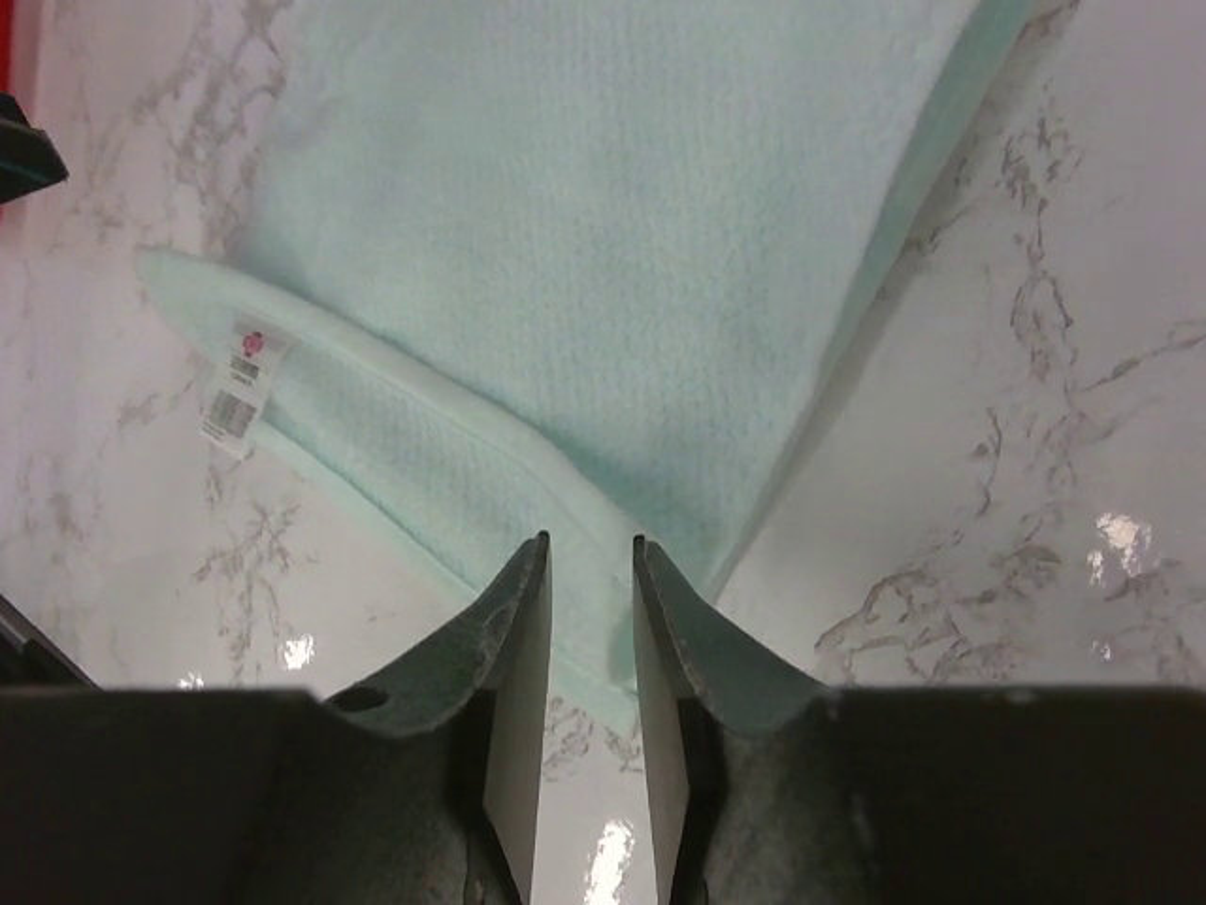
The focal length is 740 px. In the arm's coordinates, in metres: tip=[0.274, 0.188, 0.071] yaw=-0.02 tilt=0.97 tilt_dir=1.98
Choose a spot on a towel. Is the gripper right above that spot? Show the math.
Towel: pixel (568, 246)
Going straight down, the gripper lands at: (698, 529)
Gap right in the image ~ -0.041 m
Gap up in the image ~ 0.080 m
Image right, in the arm's axes = (cos(yaw), sin(yaw)) = (cos(-0.02), sin(-0.02)) = (1.000, -0.020)
Image up, in the arm's axes = (-sin(yaw), cos(yaw)) = (0.020, 1.000)
Move = gap right * image right + gap up * image up = -0.041 * (1.000, -0.020) + 0.080 * (0.020, 1.000) = (-0.039, 0.081) m
Target = tip + move = (0.274, 0.188) + (-0.039, 0.081) = (0.235, 0.269) m
Distance to move = sqrt((-0.039)**2 + 0.081**2) = 0.090 m
Lined up (within 0.02 m)? 0.090 >= 0.02, so no
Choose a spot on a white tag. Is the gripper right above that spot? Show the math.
White tag: pixel (236, 396)
Going straight down, the gripper lands at: (698, 529)
Gap right in the image ~ -0.171 m
Gap up in the image ~ 0.040 m
Image right, in the arm's axes = (cos(yaw), sin(yaw)) = (cos(-0.02), sin(-0.02)) = (1.000, -0.020)
Image up, in the arm's axes = (-sin(yaw), cos(yaw)) = (0.020, 1.000)
Move = gap right * image right + gap up * image up = -0.171 * (1.000, -0.020) + 0.040 * (0.020, 1.000) = (-0.170, 0.043) m
Target = tip + move = (0.274, 0.188) + (-0.170, 0.043) = (0.104, 0.231) m
Distance to move = sqrt((-0.170)**2 + 0.043**2) = 0.175 m
Lined up (within 0.02 m)? 0.175 >= 0.02, so no
